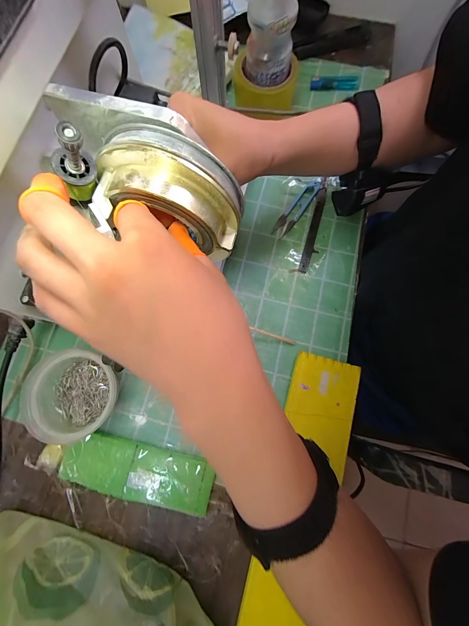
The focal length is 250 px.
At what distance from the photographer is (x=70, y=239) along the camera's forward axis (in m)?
0.126

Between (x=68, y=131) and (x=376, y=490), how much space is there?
657 millimetres

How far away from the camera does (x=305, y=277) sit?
14.22 inches

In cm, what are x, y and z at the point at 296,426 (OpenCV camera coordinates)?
(7.4, 13.5, 30.2)

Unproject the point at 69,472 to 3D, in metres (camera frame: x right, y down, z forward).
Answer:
(-0.195, 0.189, 0.301)

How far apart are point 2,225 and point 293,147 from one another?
269mm

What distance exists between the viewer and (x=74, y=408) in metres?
0.301

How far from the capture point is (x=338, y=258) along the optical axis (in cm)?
36.8

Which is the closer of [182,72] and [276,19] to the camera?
[276,19]

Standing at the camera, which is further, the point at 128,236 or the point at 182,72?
the point at 182,72

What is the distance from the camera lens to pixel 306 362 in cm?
32.5

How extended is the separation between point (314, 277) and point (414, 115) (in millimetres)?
202

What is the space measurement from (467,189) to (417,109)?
6.01 inches

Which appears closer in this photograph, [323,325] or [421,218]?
[323,325]

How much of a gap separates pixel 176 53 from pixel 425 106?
38.4cm

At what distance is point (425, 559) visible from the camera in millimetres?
201

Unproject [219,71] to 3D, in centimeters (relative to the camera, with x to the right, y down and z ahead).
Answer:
(-1.7, -27.7, 29.2)

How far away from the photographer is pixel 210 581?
28.3 centimetres

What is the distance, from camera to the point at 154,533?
0.969 feet

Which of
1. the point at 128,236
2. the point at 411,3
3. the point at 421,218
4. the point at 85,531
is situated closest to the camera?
the point at 128,236

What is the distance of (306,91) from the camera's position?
1.417ft

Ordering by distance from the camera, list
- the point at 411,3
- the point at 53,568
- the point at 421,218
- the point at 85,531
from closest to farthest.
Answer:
the point at 53,568 < the point at 85,531 < the point at 421,218 < the point at 411,3

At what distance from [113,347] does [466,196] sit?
47.7cm
